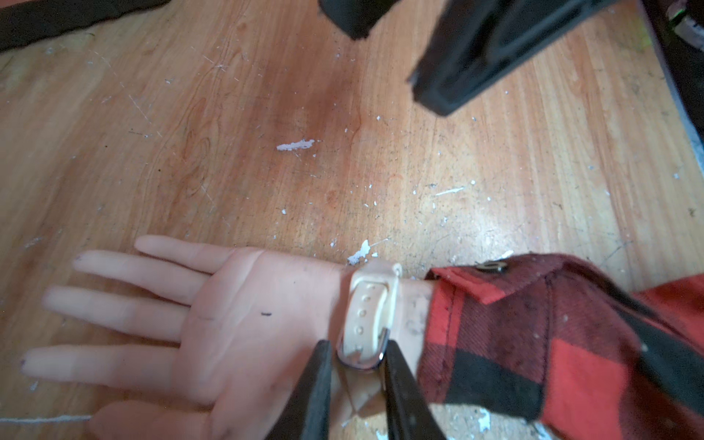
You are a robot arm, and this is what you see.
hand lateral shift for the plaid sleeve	right: 71 mm
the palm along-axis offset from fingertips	20 mm
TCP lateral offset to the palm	left: 50 mm
